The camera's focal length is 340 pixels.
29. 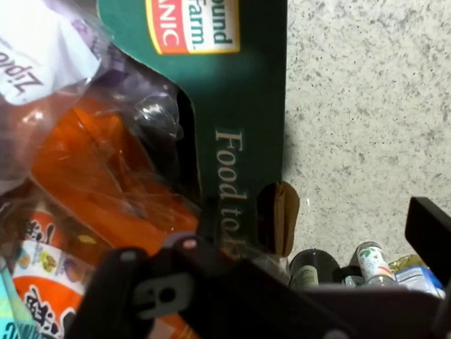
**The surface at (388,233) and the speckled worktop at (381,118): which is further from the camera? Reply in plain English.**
Between the surface at (388,233) and the speckled worktop at (381,118), the greater distance from the camera belongs to the surface at (388,233).

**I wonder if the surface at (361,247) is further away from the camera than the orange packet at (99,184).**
yes

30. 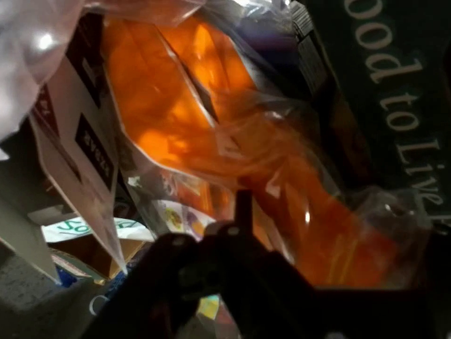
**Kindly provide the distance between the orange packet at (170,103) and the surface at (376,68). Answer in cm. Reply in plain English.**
The vector from the orange packet at (170,103) to the surface at (376,68) has a length of 9.7 centimeters.

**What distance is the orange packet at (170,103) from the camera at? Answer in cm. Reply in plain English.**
The orange packet at (170,103) is at a depth of 17.4 centimeters.

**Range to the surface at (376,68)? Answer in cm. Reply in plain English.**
The distance between the lens and the surface at (376,68) is 13.2 centimeters.

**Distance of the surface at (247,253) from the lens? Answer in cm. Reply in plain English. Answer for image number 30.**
The estimated depth of the surface at (247,253) from the camera is 10.3 centimeters.

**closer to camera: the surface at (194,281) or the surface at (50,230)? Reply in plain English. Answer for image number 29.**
Between the surface at (50,230) and the surface at (194,281), the nearer to the camera turns out to be the surface at (194,281).

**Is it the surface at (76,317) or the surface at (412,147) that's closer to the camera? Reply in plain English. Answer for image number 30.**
Of the surface at (76,317) and the surface at (412,147), nearest the camera position is the surface at (412,147).

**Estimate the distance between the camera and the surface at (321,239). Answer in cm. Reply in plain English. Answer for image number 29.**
The surface at (321,239) is at a depth of 59.7 centimeters.

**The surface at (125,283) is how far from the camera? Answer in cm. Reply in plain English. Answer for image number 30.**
The surface at (125,283) is at a depth of 9.7 centimeters.

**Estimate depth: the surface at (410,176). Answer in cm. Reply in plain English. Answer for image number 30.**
The surface at (410,176) has a depth from the camera of 16.2 centimeters.

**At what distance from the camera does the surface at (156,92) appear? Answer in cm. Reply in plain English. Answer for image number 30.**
In camera coordinates, the surface at (156,92) has a depth of 17.6 centimeters.

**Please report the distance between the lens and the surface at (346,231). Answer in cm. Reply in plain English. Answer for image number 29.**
From where the picture was taken, the surface at (346,231) is about 59.0 centimeters away.

